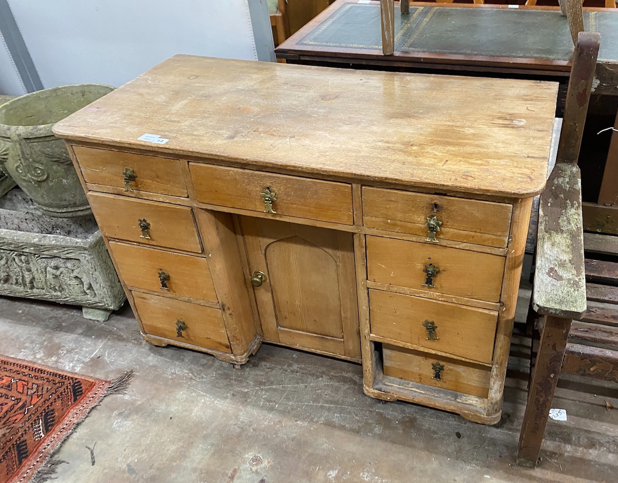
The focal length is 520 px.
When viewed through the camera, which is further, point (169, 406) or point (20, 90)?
point (20, 90)

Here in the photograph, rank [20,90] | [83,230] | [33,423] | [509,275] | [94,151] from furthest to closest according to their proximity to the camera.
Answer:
[20,90], [83,230], [33,423], [94,151], [509,275]

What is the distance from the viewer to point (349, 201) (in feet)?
4.36

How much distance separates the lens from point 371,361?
1.70m

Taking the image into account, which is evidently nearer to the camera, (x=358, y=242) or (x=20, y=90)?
(x=358, y=242)

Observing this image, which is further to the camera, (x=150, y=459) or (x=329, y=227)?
(x=150, y=459)

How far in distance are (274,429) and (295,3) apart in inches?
107

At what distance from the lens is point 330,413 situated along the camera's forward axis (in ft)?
5.88

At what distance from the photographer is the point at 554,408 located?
1.74 meters

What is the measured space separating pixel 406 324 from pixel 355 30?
4.38 ft

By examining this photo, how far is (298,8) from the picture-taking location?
11.2 ft

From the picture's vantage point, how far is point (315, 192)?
52.9 inches

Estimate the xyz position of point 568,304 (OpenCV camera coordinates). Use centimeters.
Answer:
(56, 14, 113)

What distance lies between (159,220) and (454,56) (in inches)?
46.8

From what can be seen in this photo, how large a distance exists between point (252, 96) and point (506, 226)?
0.88m

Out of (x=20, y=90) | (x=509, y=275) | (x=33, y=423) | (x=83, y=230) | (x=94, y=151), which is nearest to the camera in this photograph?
(x=509, y=275)

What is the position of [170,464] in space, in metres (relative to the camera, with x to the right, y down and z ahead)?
(-0.44, 0.72, 1.68)

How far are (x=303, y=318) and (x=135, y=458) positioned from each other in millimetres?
717

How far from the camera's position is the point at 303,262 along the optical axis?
170 centimetres

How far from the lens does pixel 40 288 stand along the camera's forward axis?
7.29 feet

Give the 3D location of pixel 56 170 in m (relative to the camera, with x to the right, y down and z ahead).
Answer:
(-0.96, -0.27, 1.99)

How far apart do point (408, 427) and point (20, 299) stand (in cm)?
181

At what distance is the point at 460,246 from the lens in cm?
129
